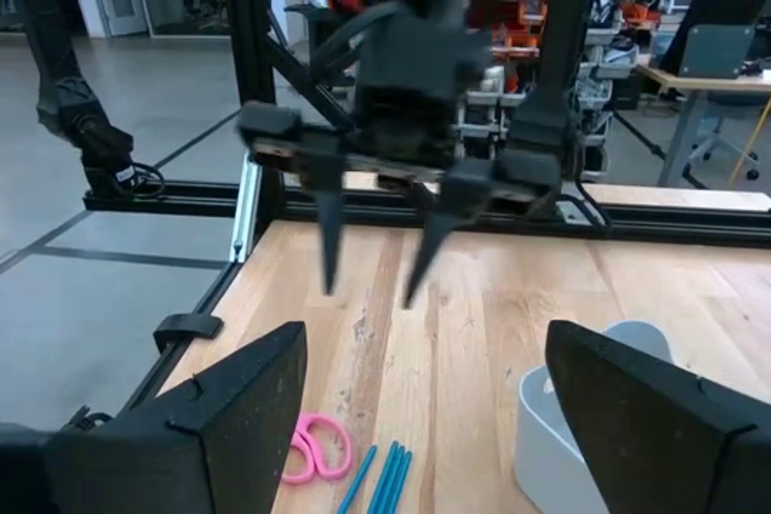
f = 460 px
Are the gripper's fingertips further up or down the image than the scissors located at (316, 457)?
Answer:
Up.
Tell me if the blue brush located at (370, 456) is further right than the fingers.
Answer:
Nope.
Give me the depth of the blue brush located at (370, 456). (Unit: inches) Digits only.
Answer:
13.1
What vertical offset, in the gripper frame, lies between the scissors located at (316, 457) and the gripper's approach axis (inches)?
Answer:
down: 7.6
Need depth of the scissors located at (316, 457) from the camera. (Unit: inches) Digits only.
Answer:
13.0
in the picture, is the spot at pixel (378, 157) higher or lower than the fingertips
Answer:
Higher.
